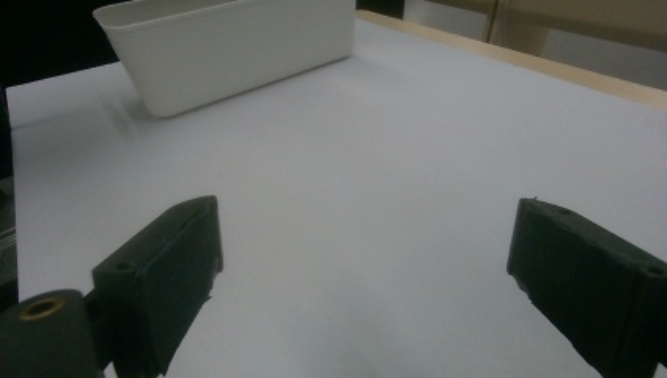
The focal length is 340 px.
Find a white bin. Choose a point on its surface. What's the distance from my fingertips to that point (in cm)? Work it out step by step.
Where the fingertips would meet: pixel (360, 208), depth ~ 11.2 cm
White bin: pixel (238, 48), depth ~ 36.3 cm
Ahead = object depth - fingertip depth = 36.3 - 11.2 = 25.1 cm
Right of the fingertips ~ -11.0 cm
Down from the fingertips ~ -15.6 cm
Distance = sqrt(ahead**2 + right**2 + down**2) = sqrt(25.1**2 + (-11.0)**2 + (-15.6)**2) = 31.5 cm
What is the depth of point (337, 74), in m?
0.420
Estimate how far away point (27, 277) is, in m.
0.222
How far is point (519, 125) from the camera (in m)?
0.318
